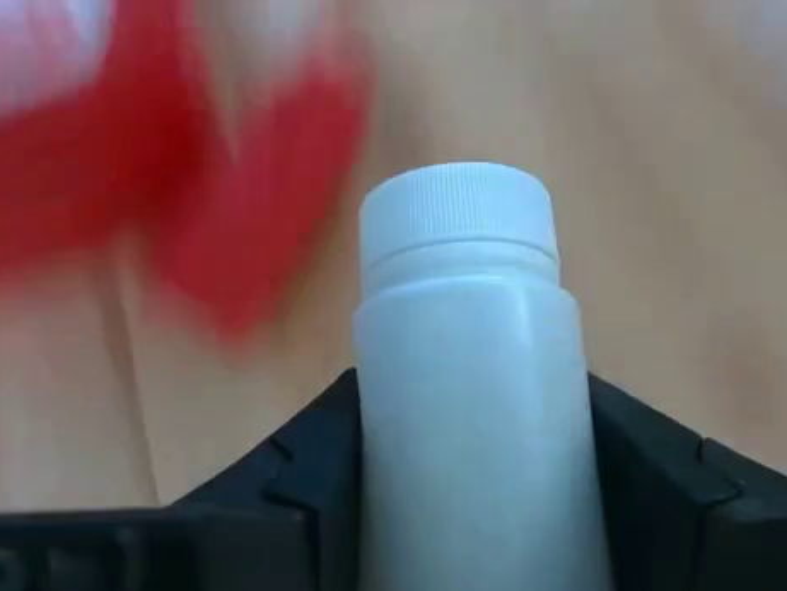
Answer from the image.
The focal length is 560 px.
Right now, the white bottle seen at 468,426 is 3 cm from the gripper tips.
